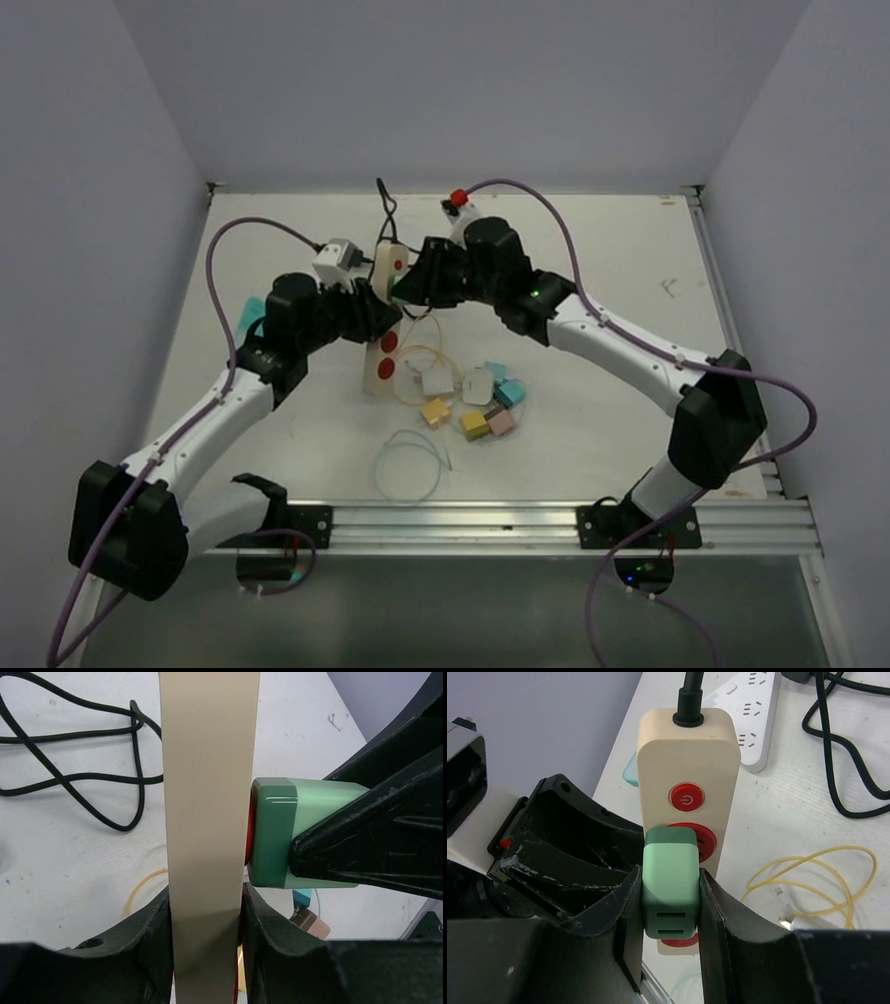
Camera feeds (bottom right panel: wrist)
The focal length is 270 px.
<question>What is the maximum extent of the green plug at pixel (669, 872), in cm?</question>
<answer>Somewhere around 5 cm.</answer>
<question>Estimate depth: the beige socket strip at pixel (687, 762). Use cm.</question>
<answer>About 11 cm.</answer>
<question>dist the beige socket strip at pixel (687, 762) to the green plug at pixel (669, 872), in cm?</question>
<answer>It comes to 5 cm.</answer>
